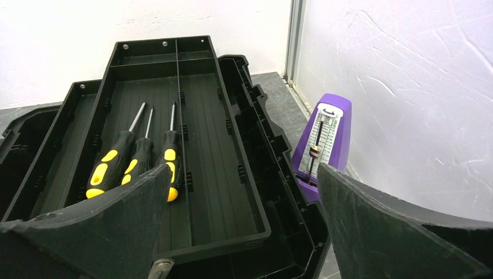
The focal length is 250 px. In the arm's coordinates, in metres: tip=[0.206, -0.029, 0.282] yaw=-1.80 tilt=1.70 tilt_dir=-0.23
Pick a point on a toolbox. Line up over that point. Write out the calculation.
Toolbox: at (242, 222)
Where the gripper would land: (247, 234)
Gap right in the image ≈ -0.005 m
Gap up in the image ≈ 0.011 m
Image right, in the arm's axes = (cos(yaw), sin(yaw)) = (cos(-1.80), sin(-1.80)) = (-0.227, -0.974)
Image up, in the arm's axes = (-sin(yaw), cos(yaw)) = (0.974, -0.227)
Move = gap right · image right + gap up · image up = -0.005 · (-0.227, -0.974) + 0.011 · (0.974, -0.227) = (0.012, 0.002) m
Goal = tip + move = (0.206, -0.029) + (0.012, 0.002) = (0.218, -0.027) m
Distance to move = √(0.012² + 0.002²) = 0.012 m
Lined up before the move (within 0.02 m)? 0.012 < 0.02, so yes
